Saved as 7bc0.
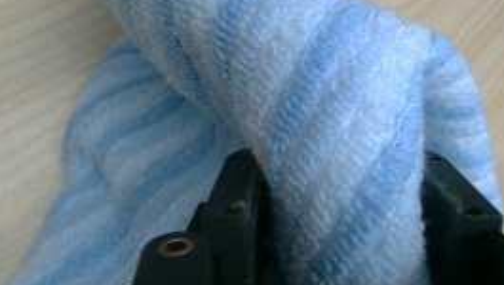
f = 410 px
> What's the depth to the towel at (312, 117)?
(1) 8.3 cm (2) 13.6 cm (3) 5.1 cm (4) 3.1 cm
(1)
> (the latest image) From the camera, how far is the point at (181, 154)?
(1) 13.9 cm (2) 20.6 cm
(1)
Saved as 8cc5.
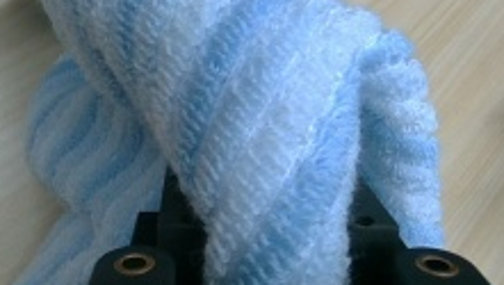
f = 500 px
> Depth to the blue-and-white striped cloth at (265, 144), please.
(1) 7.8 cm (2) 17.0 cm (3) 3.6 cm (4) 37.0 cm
(1)
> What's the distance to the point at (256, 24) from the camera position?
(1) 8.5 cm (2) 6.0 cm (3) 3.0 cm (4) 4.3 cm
(1)
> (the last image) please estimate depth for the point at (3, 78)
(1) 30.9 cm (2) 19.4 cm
(2)
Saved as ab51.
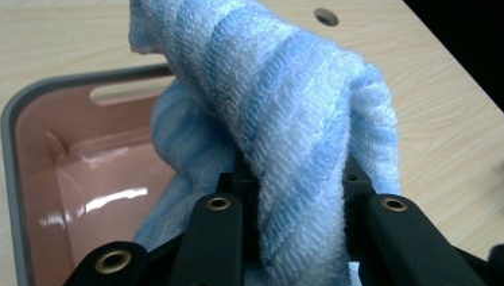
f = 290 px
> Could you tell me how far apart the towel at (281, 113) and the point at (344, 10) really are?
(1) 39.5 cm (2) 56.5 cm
(2)
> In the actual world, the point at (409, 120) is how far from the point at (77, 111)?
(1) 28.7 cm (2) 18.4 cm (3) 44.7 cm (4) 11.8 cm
(3)
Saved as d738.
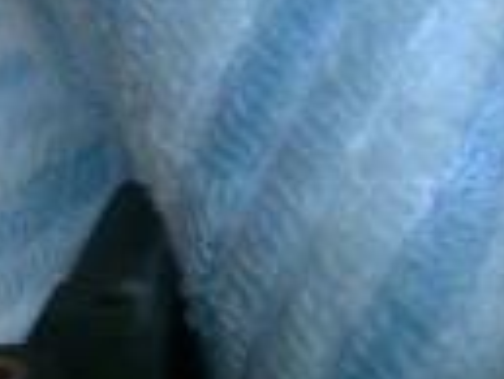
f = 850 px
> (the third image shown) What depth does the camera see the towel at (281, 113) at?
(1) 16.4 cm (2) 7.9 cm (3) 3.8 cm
(2)
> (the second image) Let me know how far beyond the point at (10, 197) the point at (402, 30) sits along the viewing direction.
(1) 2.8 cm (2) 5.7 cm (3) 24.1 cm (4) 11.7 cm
(4)
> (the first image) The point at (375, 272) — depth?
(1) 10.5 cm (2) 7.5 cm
(2)
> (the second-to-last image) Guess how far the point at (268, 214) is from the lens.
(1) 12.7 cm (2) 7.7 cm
(2)
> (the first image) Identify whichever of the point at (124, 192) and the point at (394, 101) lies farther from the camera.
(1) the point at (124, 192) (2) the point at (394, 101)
(1)
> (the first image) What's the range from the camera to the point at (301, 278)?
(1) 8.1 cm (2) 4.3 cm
(1)
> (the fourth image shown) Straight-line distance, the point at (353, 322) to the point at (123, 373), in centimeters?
1.9 cm
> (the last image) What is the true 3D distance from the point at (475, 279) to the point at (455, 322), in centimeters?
0.4 cm
